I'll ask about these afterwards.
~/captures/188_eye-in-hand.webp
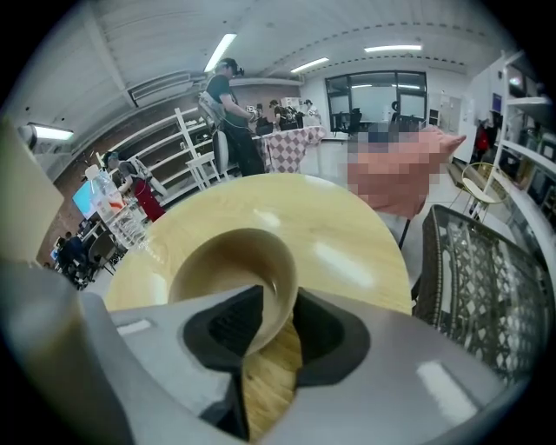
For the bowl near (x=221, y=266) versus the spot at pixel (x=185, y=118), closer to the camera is the bowl near (x=221, y=266).
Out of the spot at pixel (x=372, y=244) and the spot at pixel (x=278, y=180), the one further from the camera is the spot at pixel (x=278, y=180).
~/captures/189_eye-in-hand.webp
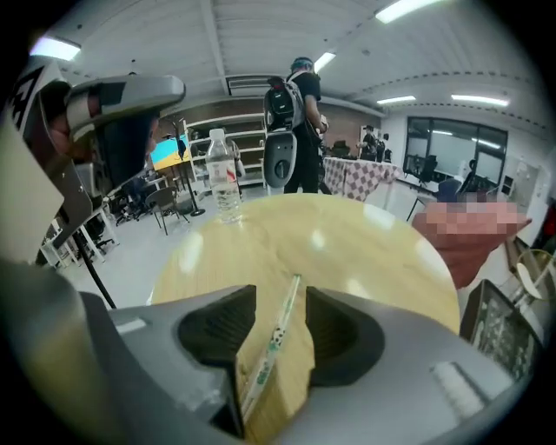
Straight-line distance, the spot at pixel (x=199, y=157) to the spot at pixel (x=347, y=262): 139.5 inches.
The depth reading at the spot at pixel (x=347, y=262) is 7.9 inches.
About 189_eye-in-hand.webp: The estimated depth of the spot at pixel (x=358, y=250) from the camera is 8.7 inches.
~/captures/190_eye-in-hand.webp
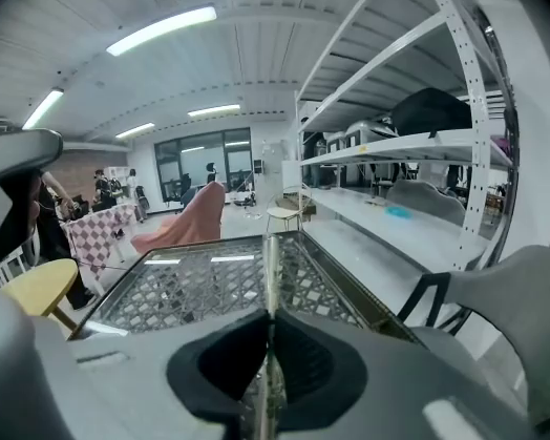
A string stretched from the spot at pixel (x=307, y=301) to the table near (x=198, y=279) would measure 10.9 inches.
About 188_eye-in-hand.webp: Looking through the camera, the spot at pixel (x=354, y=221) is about 7.2 inches away.
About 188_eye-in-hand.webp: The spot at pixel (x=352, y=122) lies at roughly 134.7 inches from the camera.
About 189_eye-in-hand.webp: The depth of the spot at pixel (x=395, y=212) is 71.5 inches.
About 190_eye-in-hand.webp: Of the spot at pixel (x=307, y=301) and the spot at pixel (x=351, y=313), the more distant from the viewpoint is the spot at pixel (x=307, y=301).
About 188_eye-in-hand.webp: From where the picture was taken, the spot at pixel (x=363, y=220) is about 7.1 inches away.
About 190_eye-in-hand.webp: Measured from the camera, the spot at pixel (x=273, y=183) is 195.8 inches away.
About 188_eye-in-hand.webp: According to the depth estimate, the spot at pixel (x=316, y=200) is 9.6 inches from the camera.
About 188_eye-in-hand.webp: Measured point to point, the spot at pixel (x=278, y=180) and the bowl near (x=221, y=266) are 10.9 inches apart.
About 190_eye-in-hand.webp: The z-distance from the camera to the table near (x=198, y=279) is 14.5 inches.
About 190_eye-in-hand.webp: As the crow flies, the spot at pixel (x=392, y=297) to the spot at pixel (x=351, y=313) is 33.4 inches.
